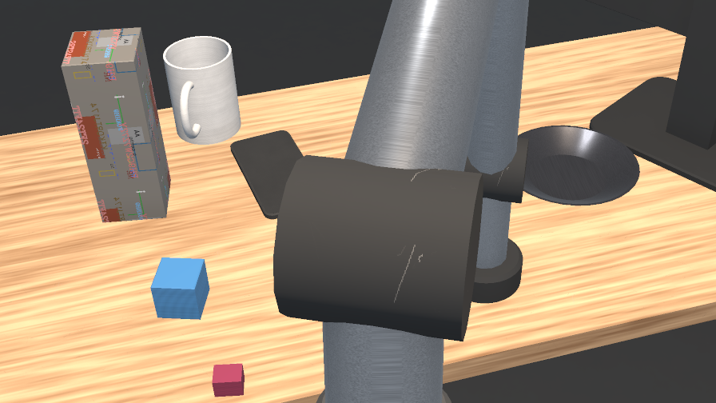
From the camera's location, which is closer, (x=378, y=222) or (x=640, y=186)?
(x=378, y=222)

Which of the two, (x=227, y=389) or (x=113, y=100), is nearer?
(x=227, y=389)

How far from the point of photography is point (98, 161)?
3.148 feet

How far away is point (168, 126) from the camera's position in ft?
3.800

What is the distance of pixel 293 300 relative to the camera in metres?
0.310

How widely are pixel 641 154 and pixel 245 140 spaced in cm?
47.1

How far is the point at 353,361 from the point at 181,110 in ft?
2.539

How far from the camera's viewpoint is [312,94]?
1.208 m

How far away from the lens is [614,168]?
3.431 feet

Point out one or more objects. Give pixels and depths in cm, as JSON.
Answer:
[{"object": "plate", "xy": [578, 165], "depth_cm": 106.1}, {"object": "block", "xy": [228, 380], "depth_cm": 80.5}, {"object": "box", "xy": [118, 123], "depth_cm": 93.3}, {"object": "mug", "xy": [202, 89], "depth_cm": 107.6}]

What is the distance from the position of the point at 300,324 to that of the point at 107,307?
19.6 centimetres

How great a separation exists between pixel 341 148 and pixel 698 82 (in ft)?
1.370

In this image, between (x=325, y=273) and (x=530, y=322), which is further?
(x=530, y=322)

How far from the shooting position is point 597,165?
3.480 ft

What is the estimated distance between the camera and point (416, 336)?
31.9 cm

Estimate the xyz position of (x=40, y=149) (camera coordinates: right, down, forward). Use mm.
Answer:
(-391, -63, 1126)

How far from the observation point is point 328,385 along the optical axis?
13.54 inches

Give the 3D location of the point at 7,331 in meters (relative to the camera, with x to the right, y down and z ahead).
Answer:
(-0.339, 0.126, 0.886)
